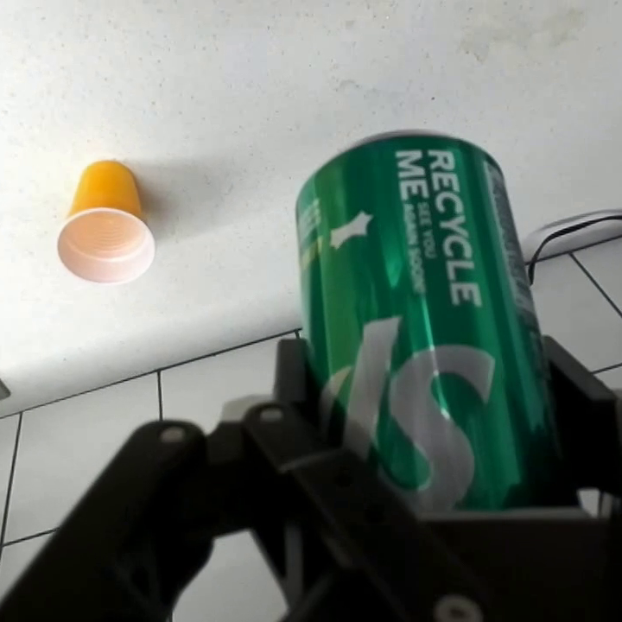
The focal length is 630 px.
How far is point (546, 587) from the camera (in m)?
0.082
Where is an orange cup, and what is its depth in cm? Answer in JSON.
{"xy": [102, 226], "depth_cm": 62.9}
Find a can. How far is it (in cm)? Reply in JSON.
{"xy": [416, 295], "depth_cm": 13.3}
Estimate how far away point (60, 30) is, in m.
0.574
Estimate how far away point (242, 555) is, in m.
0.684
